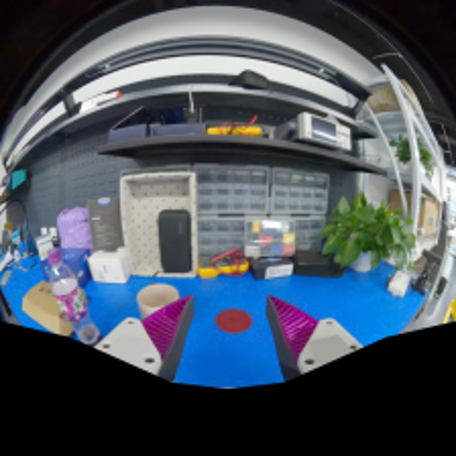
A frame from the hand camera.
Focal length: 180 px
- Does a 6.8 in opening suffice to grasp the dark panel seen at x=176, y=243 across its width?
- Yes.
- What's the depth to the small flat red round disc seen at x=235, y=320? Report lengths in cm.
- About 38.9 cm.
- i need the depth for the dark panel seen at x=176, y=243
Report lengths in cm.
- About 55.2 cm.
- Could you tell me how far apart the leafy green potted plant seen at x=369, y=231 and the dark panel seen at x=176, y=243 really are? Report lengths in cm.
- About 67.0 cm.
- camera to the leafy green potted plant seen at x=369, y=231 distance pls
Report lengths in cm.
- About 48.0 cm.
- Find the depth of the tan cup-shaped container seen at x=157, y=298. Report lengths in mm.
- About 384 mm.
